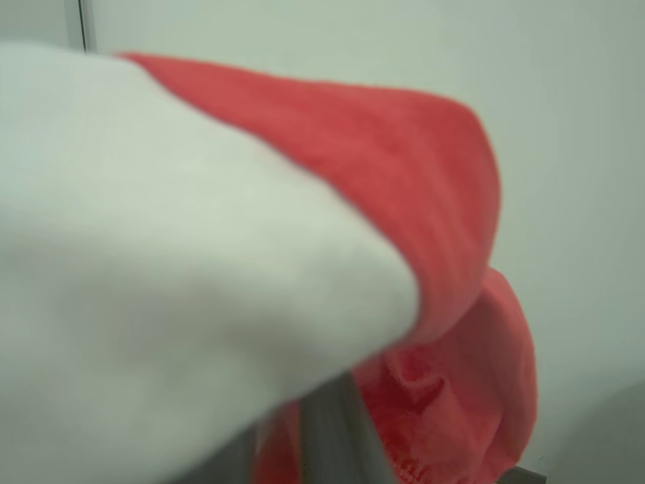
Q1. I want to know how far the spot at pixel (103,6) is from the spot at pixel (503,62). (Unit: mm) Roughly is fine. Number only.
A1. 639

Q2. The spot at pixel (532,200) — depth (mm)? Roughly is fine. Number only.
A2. 462

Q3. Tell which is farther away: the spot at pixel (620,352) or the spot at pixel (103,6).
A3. spot at pixel (103,6)

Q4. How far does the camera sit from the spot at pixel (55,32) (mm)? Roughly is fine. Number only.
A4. 569

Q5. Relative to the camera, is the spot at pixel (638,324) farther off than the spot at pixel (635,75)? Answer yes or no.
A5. Yes

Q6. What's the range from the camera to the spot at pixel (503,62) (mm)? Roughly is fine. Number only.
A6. 430

